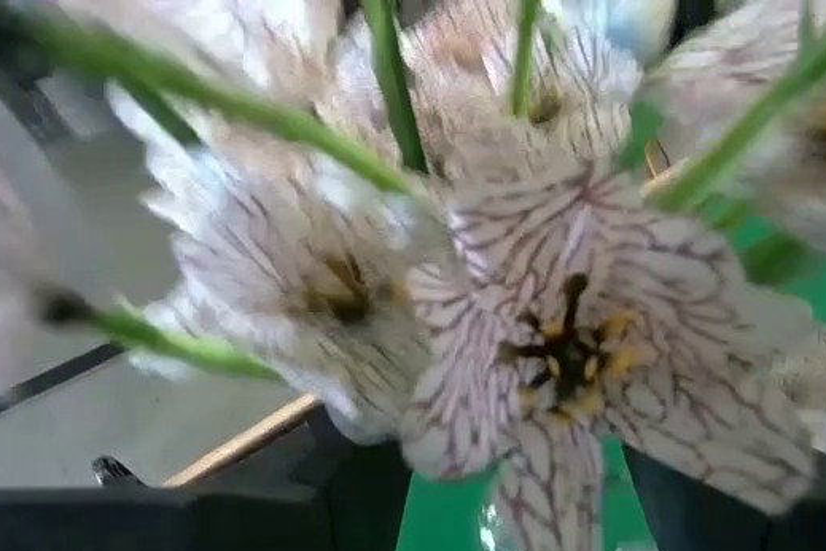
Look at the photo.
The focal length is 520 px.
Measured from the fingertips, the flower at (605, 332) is 0.043 m away.
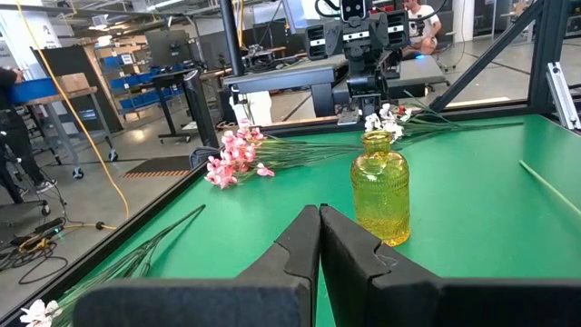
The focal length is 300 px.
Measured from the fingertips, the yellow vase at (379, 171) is 0.216 m away.
